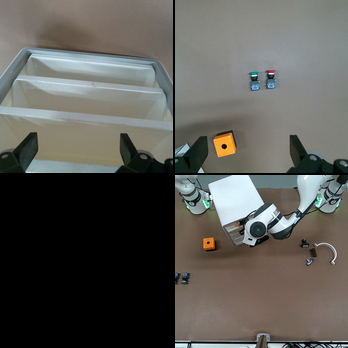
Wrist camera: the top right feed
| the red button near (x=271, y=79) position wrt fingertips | right by 7.0 cm, then up by 4.1 cm, then forward by 43.0 cm |
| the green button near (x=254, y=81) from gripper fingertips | 43.1 cm |
